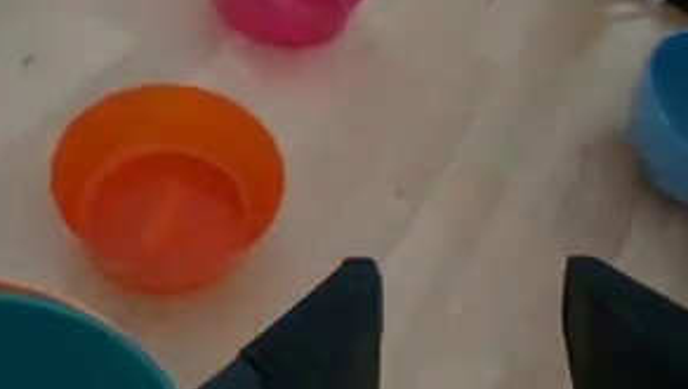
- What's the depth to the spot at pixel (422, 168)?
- 50.7 cm
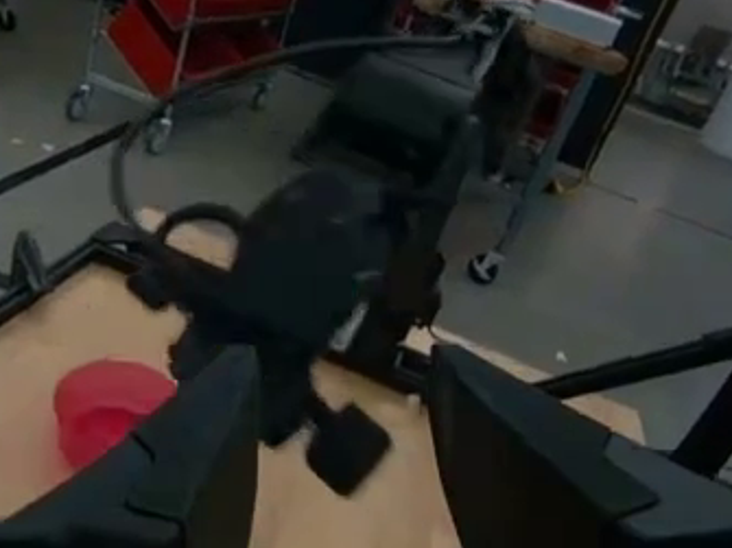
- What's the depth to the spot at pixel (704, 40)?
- 549.4 cm
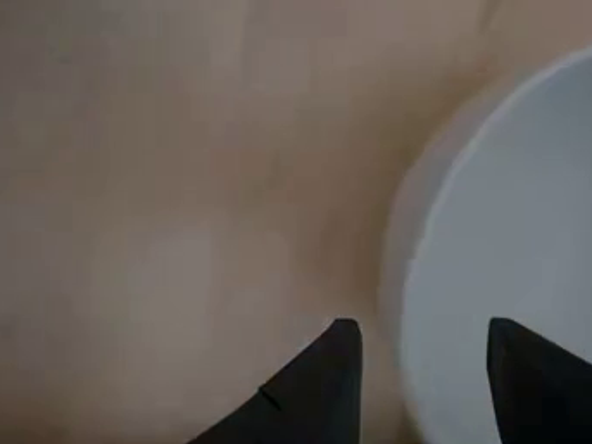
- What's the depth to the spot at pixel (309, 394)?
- 7.2 cm
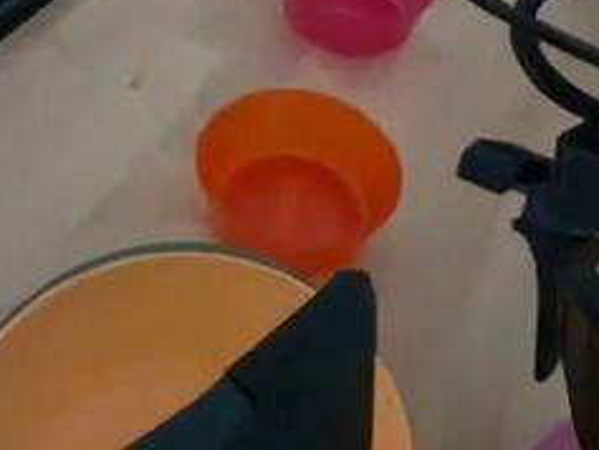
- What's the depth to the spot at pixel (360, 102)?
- 57.3 cm
